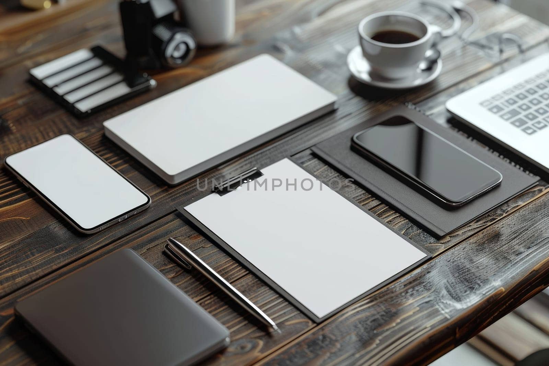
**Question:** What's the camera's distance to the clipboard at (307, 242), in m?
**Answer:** 0.868

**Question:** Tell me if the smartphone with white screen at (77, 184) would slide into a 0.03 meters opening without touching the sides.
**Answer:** no

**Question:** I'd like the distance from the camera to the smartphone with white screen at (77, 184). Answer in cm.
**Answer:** 92.2

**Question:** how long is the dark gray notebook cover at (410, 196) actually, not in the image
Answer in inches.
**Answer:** 8.5

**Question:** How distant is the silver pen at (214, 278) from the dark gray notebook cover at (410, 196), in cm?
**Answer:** 21.3

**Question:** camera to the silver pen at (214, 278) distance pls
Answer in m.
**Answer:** 0.833

